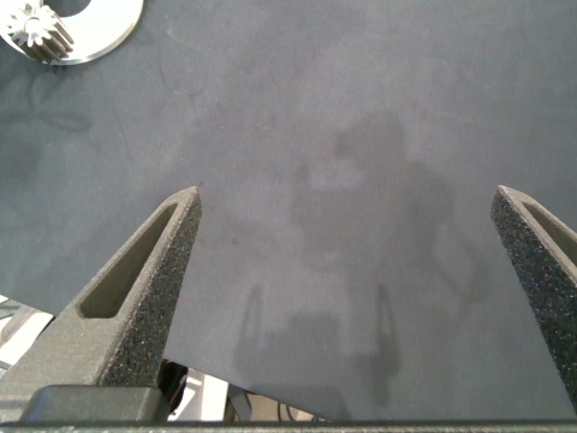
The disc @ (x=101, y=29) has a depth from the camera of 15 inches.
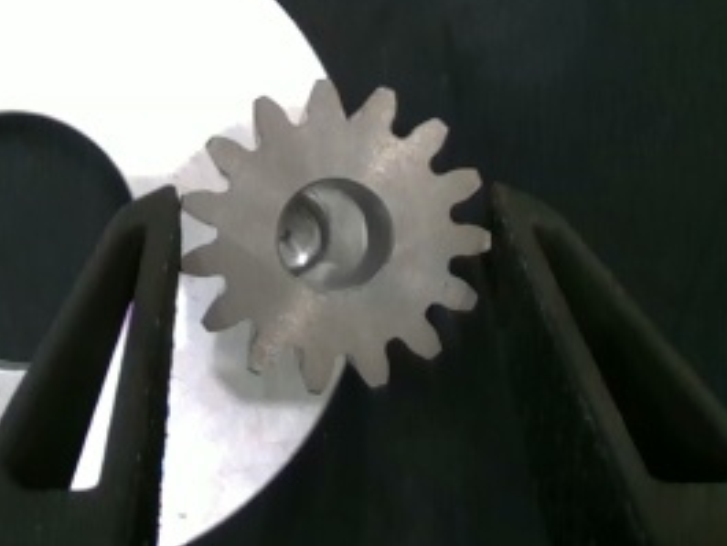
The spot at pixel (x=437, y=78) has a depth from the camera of 7 inches.
